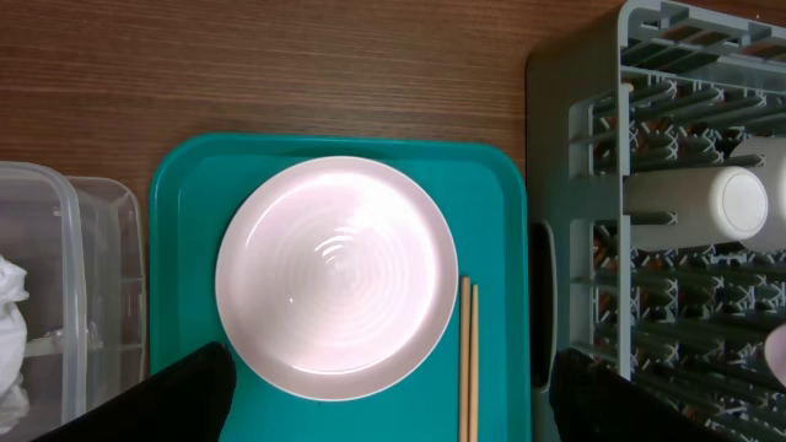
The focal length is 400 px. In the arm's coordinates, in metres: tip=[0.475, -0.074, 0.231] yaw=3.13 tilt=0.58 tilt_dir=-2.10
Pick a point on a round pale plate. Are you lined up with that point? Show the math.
Round pale plate: at (337, 269)
Going straight down, the gripper lands at: (302, 275)
Error right in the picture ≈ 0.027 m
Error up in the picture ≈ 0.003 m
Picture right, in the arm's axes = (cos(yaw), sin(yaw)) = (cos(3.13), sin(3.13)) = (-1.000, 0.012)
Picture up, in the arm's axes = (-sin(yaw), cos(yaw)) = (-0.012, -1.000)
Move = error right × picture right + error up × picture up = 0.027 × (-1.000, 0.012) + 0.003 × (-0.012, -1.000) = (-0.027, -0.003) m
Goal = tip + move = (0.475, -0.074) + (-0.027, -0.003) = (0.448, -0.077) m
Distance to move = √((-0.027)² + (-0.003)²) = 0.027 m
Lined up (within 0.02 m)? 0.027 ≥ 0.02, so no
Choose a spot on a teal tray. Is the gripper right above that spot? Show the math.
Teal tray: at (219, 166)
Going straight down, the gripper lands at: (302, 275)
Error right in the picture ≈ -0.063 m
Error up in the picture ≈ 0.081 m
Picture right, in the arm's axes = (cos(yaw), sin(yaw)) = (cos(3.13), sin(3.13)) = (-1.000, 0.012)
Picture up, in the arm's axes = (-sin(yaw), cos(yaw)) = (-0.012, -1.000)
Move = error right × picture right + error up × picture up = -0.063 × (-1.000, 0.012) + 0.081 × (-0.012, -1.000) = (0.062, -0.082) m
Goal = tip + move = (0.475, -0.074) + (0.062, -0.082) = (0.537, -0.156) m
Distance to move = √(0.062² + (-0.082)²) = 0.103 m
Lined up (within 0.02 m)? 0.103 ≥ 0.02, so no
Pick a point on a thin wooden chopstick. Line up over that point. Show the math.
Thin wooden chopstick: at (464, 280)
Going straight down, the gripper lands at: (302, 275)
Error right in the picture ≈ 0.139 m
Error up in the picture ≈ -0.007 m
Picture right, in the arm's axes = (cos(yaw), sin(yaw)) = (cos(3.13), sin(3.13)) = (-1.000, 0.012)
Picture up, in the arm's axes = (-sin(yaw), cos(yaw)) = (-0.012, -1.000)
Move = error right × picture right + error up × picture up = 0.139 × (-1.000, 0.012) + (-0.007) × (-0.012, -1.000) = (-0.139, 0.009) m
Goal = tip + move = (0.475, -0.074) + (-0.139, 0.009) = (0.336, -0.065) m
Distance to move = √((-0.139)² + 0.009²) = 0.139 m
Lined up already (within 0.02 m)? 0.139 ≥ 0.02, so no
